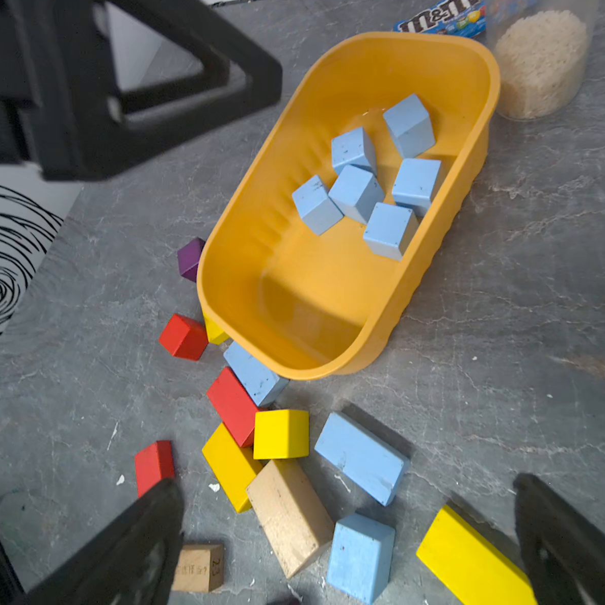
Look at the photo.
Width-wise, the brick comes in at 3.2 cm.
The Euclidean distance from the shorter block @ column 360, row 557 to the brick @ column 361, row 456 measures 5.1 cm.
The longest side of the brick is approximately 6.0 cm.
